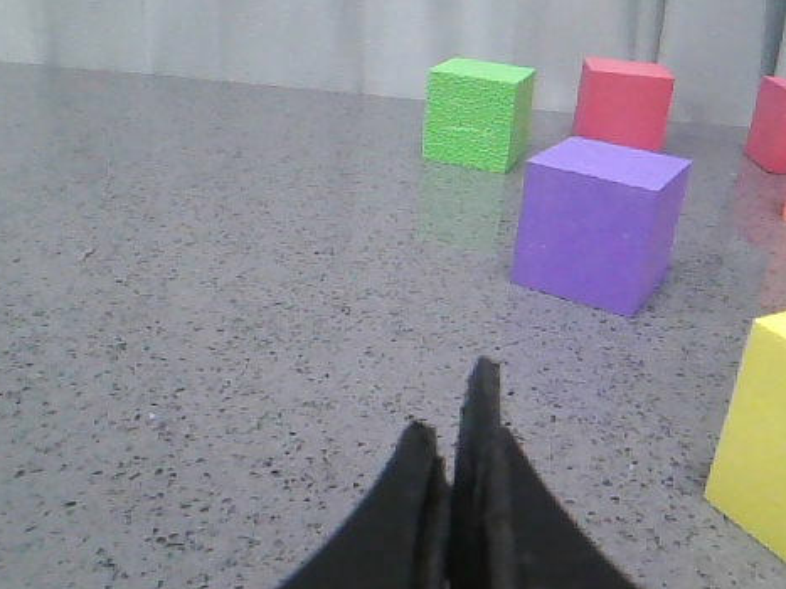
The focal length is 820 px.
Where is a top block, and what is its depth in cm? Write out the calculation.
Position in the image: (477, 120)
Edge pixels: (471, 165), (484, 61)
Span in the image = sqrt((484 - 471)^2 + (165 - 61)^2) = 105 px
True span: about 7.1 cm
Distance from the camera = focal length * true span / span in the image = 820 * 7.1 / 105 = 55.4 cm
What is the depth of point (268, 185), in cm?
48.4
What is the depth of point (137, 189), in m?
0.457
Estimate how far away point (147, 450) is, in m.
0.250
